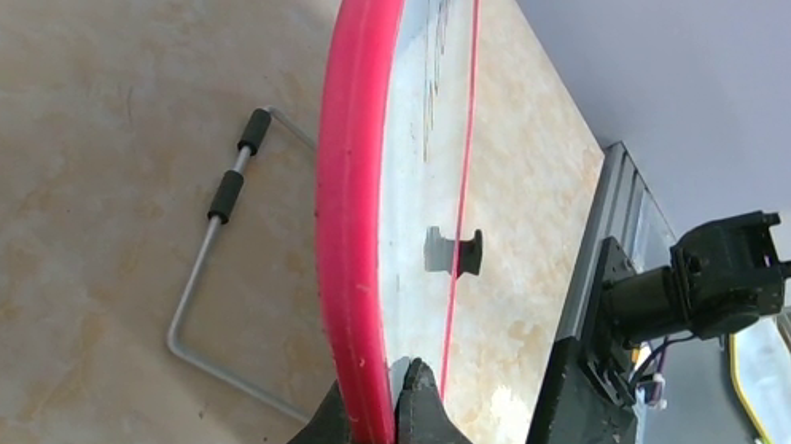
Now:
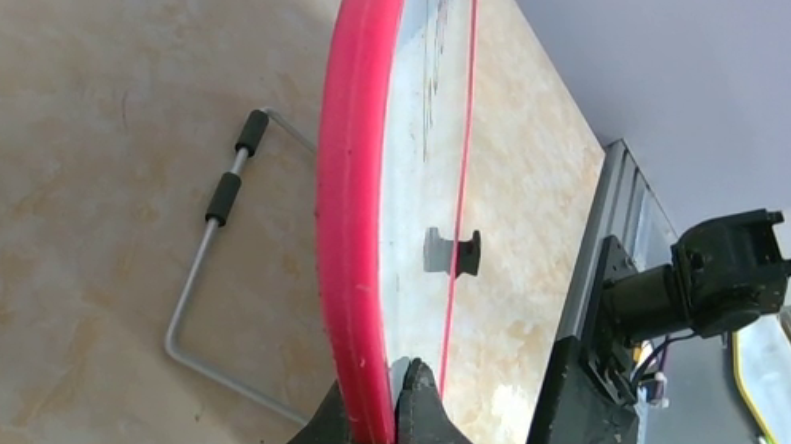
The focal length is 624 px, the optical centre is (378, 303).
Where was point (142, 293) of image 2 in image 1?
[146, 290]
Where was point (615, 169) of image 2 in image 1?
[614, 171]
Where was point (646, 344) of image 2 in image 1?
[645, 345]
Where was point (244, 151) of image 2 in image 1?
[246, 150]
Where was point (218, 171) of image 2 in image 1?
[221, 168]
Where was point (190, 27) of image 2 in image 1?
[195, 25]
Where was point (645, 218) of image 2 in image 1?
[644, 220]
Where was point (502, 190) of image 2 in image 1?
[502, 190]
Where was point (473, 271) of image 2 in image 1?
[474, 271]
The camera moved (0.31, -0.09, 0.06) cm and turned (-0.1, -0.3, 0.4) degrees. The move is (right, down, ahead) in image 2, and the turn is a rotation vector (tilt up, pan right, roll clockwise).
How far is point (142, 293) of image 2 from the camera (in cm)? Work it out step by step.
Match in image 1: (146, 290)
Lens distortion: small
Without the rotation = (146, 290) rotated by (0.1, 0.3, -0.4) degrees = (150, 291)
Parallax in x = 150 - 142 = 8 px, too small to triangulate
Depth ≈ 24.5 cm
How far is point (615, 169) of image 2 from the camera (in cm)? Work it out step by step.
Match in image 1: (614, 171)
Lens distortion: small
Without the rotation = (614, 171) rotated by (0.1, 0.3, -0.4) degrees = (617, 168)
Parallax in x = 617 - 615 = 2 px, too small to triangulate
Depth ≈ 74.5 cm
